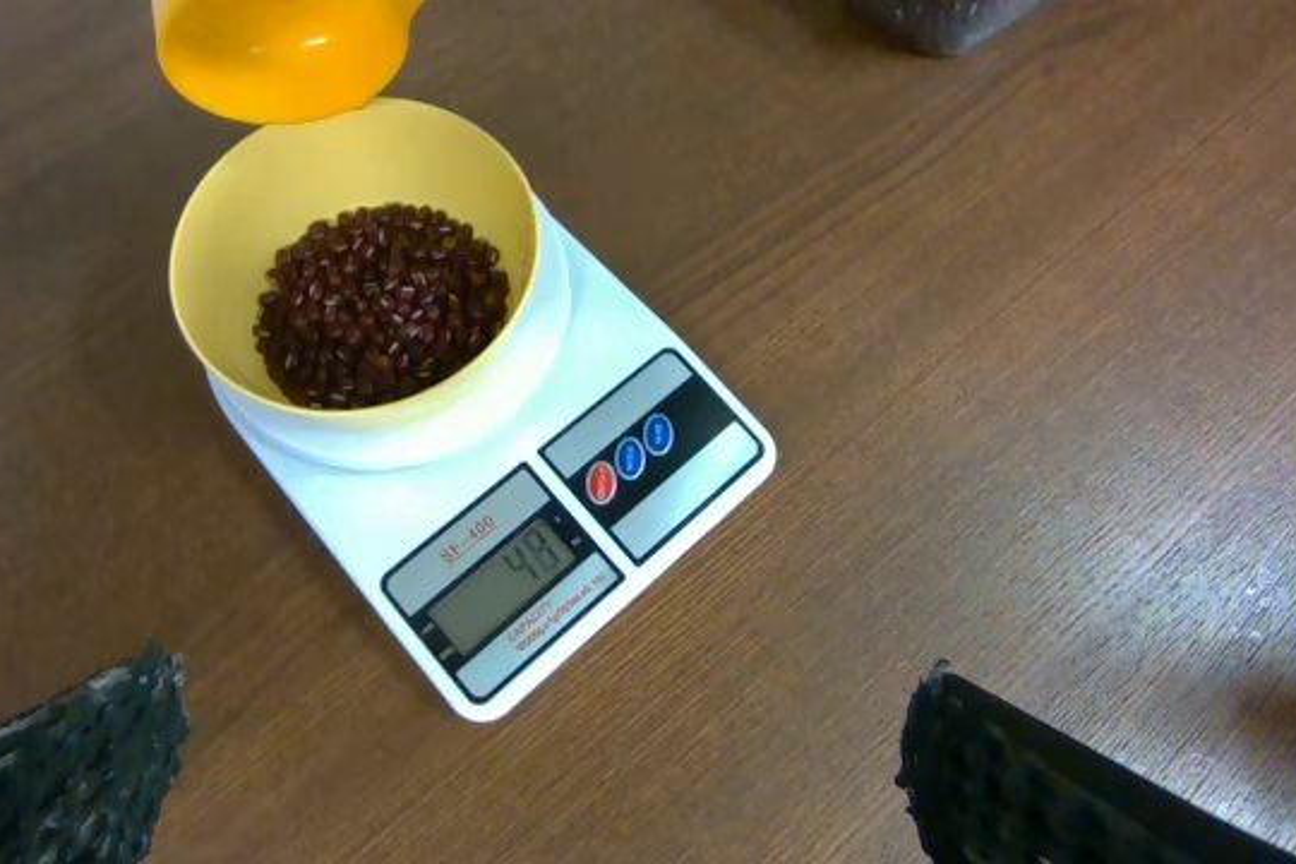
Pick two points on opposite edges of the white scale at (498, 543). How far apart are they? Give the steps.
Actual size: about 15.2 cm
Opposite edges: (338, 563), (651, 312)
Size in pixels = sqrt((651 - 338)^2 + (563 - 312)^2) = 401 px
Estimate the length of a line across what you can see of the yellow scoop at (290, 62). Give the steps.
Actual size: about 6.4 cm
Opposite edges: (162, 62), (402, 62)
Size in pixels = 402 - 162 = 240 px
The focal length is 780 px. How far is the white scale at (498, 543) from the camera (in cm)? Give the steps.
Distance = focal length * actual size / size in pixels = 780 * 15.2 / 401 = 29.6 cm
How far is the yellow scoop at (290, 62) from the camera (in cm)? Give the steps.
Distance = focal length * actual size / size in pixels = 780 * 6.4 / 240 = 20.8 cm
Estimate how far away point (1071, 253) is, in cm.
34.5
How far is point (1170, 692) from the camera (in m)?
0.276
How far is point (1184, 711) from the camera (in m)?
0.274
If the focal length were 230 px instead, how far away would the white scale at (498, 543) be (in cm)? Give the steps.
Distance = focal length * actual size / size in pixels = 230 * 15.2 / 401 = 8.7 cm
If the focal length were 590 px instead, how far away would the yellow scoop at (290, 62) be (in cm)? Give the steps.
Distance = focal length * actual size / size in pixels = 590 * 6.4 / 240 = 15.7 cm
